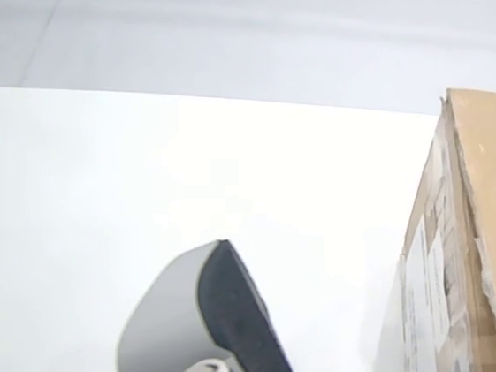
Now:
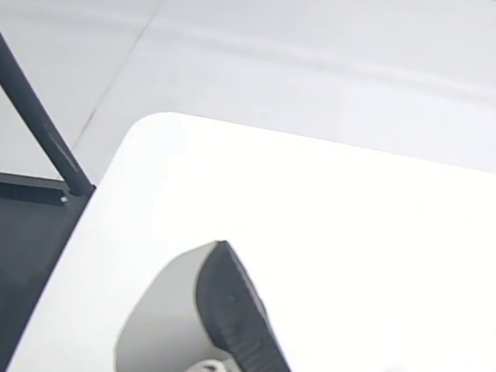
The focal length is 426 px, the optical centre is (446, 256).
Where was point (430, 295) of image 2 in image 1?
[300, 258]
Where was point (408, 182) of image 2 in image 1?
[276, 131]
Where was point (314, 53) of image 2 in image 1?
[242, 11]
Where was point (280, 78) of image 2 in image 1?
[207, 43]
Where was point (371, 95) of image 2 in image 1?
[309, 51]
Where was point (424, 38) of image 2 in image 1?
out of view
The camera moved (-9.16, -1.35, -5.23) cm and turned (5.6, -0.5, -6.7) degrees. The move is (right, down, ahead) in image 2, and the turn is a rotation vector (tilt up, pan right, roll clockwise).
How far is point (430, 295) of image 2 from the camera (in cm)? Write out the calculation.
In image 1: (300, 258)
Lens distortion: small
Corrected for the turn = (300, 258) rotated by (-5.6, 0.5, 6.7) degrees = (302, 283)
Disparity in x = 302 − 430 = -128 px
Pixels from centre = 302 − 446 = -144 px
Depth = (focal length × move right − pixels from centre × move ahead) ÷ disparity = (426 × (-9.16) − (-144) × (-5.23)) ÷ (-128) = (-3902.16 − 753.12) ÷ (-128) = -4655.28 ÷ (-128) = 36.4 cm
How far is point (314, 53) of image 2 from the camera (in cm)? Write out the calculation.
In image 1: (242, 11)
Lens distortion: too large to triangulate
Depth ≈ 138.6 cm
